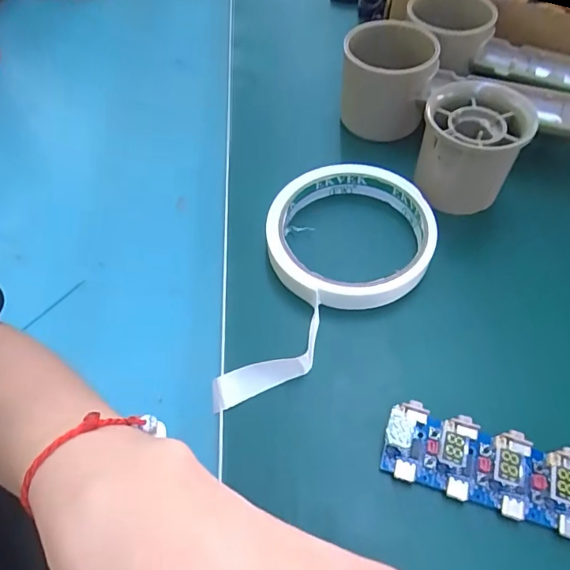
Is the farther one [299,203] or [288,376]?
[299,203]

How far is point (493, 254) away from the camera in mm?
274

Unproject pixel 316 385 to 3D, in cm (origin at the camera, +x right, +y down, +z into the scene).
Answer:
(1.5, 4.9, 22.4)

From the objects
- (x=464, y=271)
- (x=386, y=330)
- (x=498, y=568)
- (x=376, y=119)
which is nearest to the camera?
(x=498, y=568)

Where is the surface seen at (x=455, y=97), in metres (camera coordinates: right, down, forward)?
(0.097, -0.107, 0.264)

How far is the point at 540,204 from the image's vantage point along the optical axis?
27.9cm

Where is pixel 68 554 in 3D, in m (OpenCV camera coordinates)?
(-0.057, 0.071, 0.122)

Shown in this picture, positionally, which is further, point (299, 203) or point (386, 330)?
point (299, 203)

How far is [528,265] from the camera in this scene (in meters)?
0.275

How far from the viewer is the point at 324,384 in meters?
0.224

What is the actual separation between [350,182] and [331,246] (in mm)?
51

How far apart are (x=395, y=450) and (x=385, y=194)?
0.147m

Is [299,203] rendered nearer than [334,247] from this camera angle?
Yes

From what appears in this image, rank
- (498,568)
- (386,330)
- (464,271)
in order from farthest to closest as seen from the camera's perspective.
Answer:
(464,271) → (386,330) → (498,568)

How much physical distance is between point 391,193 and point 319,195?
0.044 meters

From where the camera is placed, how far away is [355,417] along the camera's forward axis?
0.703 ft

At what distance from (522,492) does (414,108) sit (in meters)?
0.224

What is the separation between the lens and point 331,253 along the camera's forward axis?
323 mm

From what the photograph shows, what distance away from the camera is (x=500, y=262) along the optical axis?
0.901 ft

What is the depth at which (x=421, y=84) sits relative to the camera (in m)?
0.280

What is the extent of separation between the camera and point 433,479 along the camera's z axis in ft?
0.642

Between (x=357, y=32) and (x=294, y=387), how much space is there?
0.224m
